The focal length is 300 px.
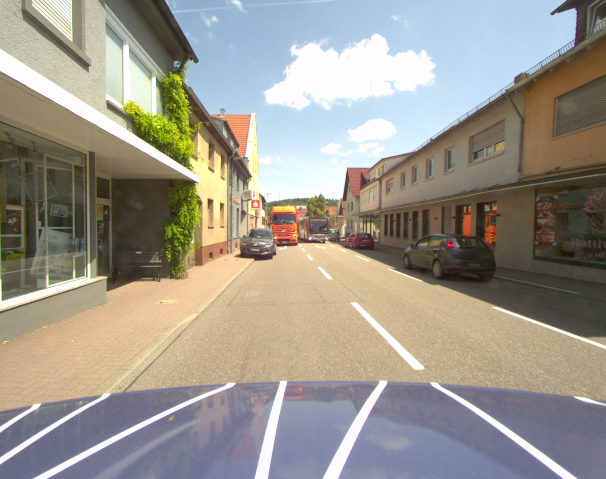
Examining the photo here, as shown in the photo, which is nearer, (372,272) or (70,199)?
(70,199)

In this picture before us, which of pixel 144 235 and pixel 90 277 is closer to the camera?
pixel 90 277

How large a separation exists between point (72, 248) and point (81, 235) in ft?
1.00

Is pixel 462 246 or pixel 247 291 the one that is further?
pixel 462 246

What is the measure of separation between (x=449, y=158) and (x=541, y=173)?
23.1 ft

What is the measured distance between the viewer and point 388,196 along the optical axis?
28.3 m

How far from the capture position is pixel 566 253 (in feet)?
33.3

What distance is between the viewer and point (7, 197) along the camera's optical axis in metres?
4.25

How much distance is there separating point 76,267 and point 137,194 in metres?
3.86

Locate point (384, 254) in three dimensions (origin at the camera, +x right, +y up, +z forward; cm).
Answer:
(568, -103, 2142)

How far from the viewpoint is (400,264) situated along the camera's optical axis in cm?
1518

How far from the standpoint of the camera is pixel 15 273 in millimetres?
4463

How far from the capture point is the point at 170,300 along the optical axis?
6.85 metres

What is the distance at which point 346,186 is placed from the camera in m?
52.6

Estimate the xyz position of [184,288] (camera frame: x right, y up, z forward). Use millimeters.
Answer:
(-3396, -1379, 8175)

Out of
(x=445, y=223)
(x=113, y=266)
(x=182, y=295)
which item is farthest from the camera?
(x=445, y=223)

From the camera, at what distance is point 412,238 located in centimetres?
2216

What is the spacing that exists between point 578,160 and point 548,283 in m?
3.72

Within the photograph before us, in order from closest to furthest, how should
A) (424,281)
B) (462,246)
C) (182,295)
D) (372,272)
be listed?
(182,295)
(462,246)
(424,281)
(372,272)

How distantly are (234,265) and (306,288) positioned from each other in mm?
5785

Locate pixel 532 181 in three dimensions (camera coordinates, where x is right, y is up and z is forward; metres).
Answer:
(7.97, 2.02, 10.88)

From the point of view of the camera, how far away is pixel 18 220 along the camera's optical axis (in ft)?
14.2

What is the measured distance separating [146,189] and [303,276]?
5920mm
